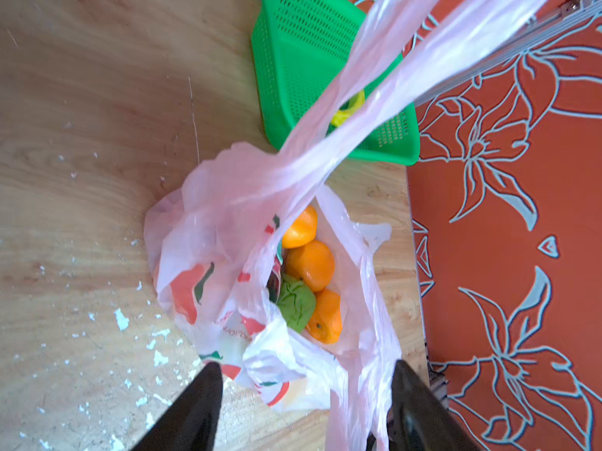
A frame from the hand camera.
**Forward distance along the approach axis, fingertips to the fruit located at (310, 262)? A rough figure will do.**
Roughly 23 cm

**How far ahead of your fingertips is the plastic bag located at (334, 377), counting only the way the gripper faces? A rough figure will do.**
Roughly 8 cm

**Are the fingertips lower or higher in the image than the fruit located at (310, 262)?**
Lower

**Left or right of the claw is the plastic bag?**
Right

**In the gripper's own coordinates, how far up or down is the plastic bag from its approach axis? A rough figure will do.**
Down 11 cm

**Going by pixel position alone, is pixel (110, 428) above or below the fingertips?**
Below

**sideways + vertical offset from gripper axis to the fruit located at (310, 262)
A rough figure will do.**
Right 1 cm and down 11 cm

